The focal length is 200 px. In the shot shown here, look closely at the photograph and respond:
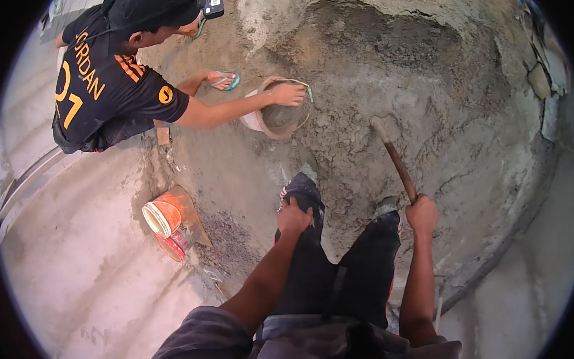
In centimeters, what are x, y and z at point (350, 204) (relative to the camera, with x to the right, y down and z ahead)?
(32.8, 13.2, 97.6)

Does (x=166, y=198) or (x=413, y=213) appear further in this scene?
(x=166, y=198)

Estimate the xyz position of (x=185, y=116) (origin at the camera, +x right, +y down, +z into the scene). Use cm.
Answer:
(-29.0, -17.9, 48.7)

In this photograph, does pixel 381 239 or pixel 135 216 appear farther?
pixel 135 216

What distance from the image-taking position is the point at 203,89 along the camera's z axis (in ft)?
3.194

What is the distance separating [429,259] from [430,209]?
122 millimetres

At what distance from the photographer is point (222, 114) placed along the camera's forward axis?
1.855ft

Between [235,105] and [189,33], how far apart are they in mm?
709

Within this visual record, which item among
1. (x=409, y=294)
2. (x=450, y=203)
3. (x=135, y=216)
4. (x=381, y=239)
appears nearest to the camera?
(x=409, y=294)

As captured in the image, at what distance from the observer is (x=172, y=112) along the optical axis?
0.438 m

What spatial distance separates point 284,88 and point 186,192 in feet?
3.760

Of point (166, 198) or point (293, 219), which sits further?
point (166, 198)

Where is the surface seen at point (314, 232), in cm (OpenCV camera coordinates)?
(9.2, 17.6, 63.5)

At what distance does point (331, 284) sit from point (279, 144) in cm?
74.3

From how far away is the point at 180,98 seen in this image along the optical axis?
17.31 inches

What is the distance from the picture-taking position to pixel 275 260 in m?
0.413

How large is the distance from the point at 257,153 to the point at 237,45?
23.59 inches

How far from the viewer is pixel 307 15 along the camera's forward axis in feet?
1.856

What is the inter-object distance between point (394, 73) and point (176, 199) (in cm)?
154.4

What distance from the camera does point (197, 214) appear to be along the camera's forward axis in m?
1.479

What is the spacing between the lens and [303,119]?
88.1 centimetres

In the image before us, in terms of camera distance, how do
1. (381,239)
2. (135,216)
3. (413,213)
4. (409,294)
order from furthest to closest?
(135,216)
(381,239)
(413,213)
(409,294)

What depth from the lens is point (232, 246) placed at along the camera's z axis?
158.5cm
